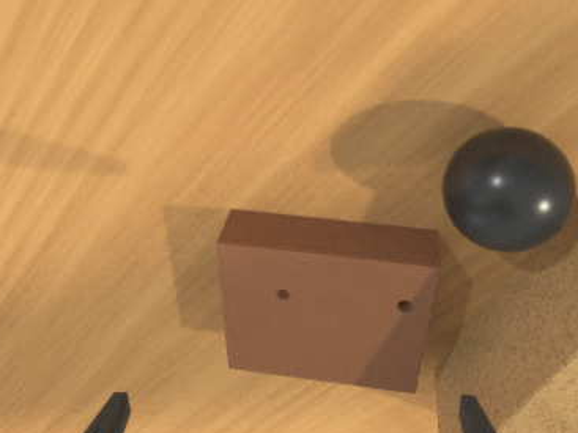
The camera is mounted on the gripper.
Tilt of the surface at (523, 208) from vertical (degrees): 71°
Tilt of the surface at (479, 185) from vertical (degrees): 41°
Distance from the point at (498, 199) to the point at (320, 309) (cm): 9.4cm
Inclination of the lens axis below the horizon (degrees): 51°
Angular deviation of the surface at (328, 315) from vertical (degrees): 90°
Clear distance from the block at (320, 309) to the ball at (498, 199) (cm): 1.9cm
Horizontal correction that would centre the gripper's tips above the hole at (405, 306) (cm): 5.3cm
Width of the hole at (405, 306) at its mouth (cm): 0.7cm
